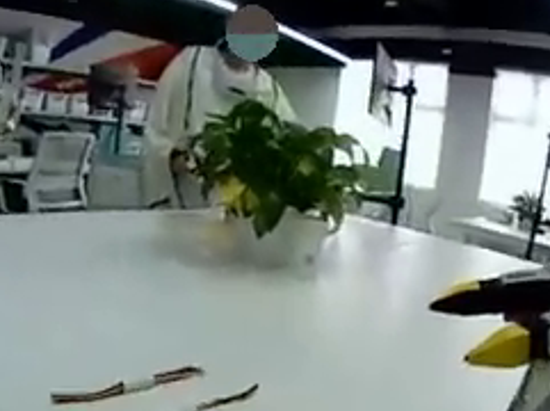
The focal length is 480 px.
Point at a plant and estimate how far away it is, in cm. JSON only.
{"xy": [270, 167], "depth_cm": 89.5}
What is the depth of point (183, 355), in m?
0.52
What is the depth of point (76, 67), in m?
5.48
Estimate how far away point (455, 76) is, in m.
5.00
